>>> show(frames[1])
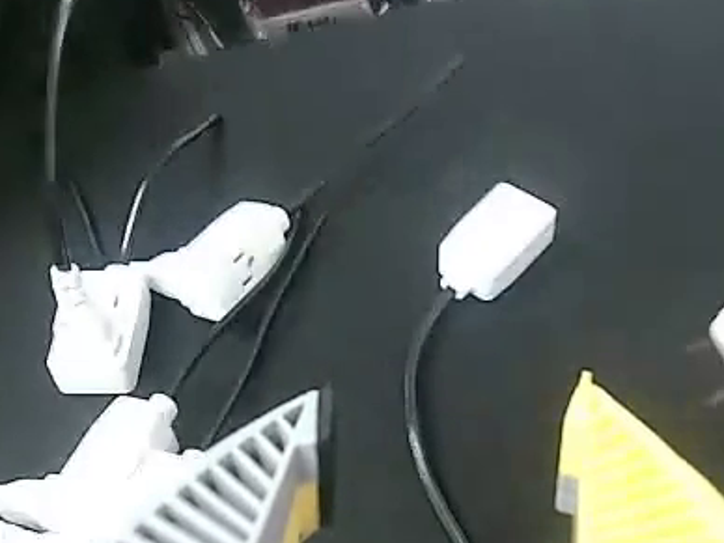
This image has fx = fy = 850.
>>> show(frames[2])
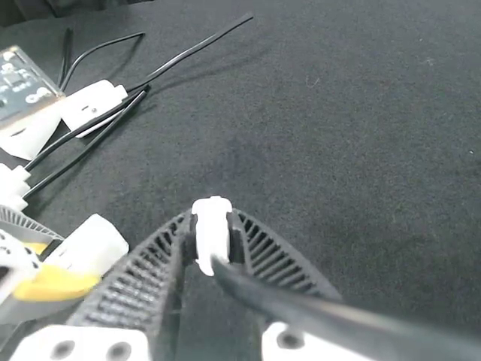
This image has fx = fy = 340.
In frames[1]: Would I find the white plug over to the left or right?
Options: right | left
right
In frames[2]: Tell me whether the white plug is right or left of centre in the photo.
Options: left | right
left
